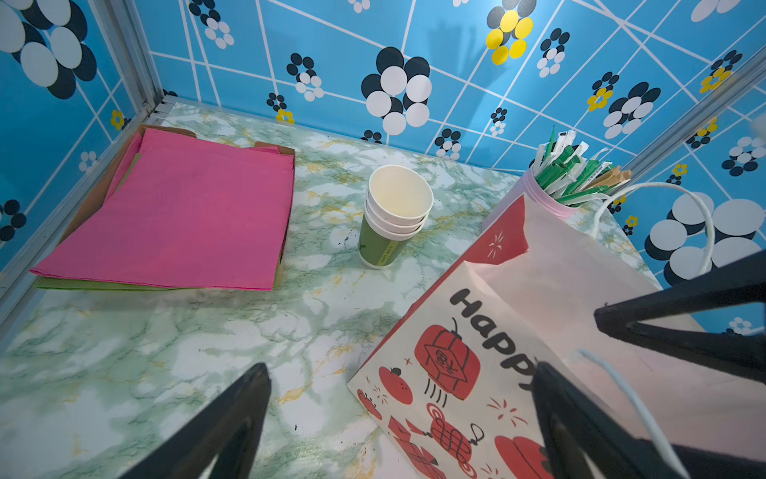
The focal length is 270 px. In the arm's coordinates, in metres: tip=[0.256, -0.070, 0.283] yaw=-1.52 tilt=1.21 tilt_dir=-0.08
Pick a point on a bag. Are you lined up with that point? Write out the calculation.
Bag: at (504, 315)
Going straight down, the gripper lands at: (312, 442)
Error right in the image ≈ 0.056 m
Error up in the image ≈ 0.029 m
Image right, in the arm's axes = (cos(yaw), sin(yaw)) = (cos(-1.52), sin(-1.52)) = (0.051, -0.999)
Image up, in the arm's axes = (-sin(yaw), cos(yaw)) = (0.999, 0.051)
Move = error right × image right + error up × image up = 0.056 × (0.051, -0.999) + 0.029 × (0.999, 0.051) = (0.032, -0.054) m
Goal = tip + move = (0.256, -0.070) + (0.032, -0.054) = (0.288, -0.124) m
Length of the move = √(0.032² + (-0.054)²) = 0.063 m
Lined up (within 0.02 m)? 0.063 ≥ 0.02, so no
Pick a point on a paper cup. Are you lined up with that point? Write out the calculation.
Paper cup: at (400, 195)
Going straight down, the gripper lands at: (312, 442)
Error right in the image ≈ 0.064 m
Error up in the image ≈ 0.269 m
Image right, in the arm's axes = (cos(yaw), sin(yaw)) = (cos(-1.52), sin(-1.52)) = (0.051, -0.999)
Image up, in the arm's axes = (-sin(yaw), cos(yaw)) = (0.999, 0.051)
Move = error right × image right + error up × image up = 0.064 × (0.051, -0.999) + 0.269 × (0.999, 0.051) = (0.272, -0.050) m
Goal = tip + move = (0.256, -0.070) + (0.272, -0.050) = (0.528, -0.120) m
Length of the move = √(0.272² + (-0.050)²) = 0.277 m
Lined up (within 0.02 m)? 0.277 ≥ 0.02, so no
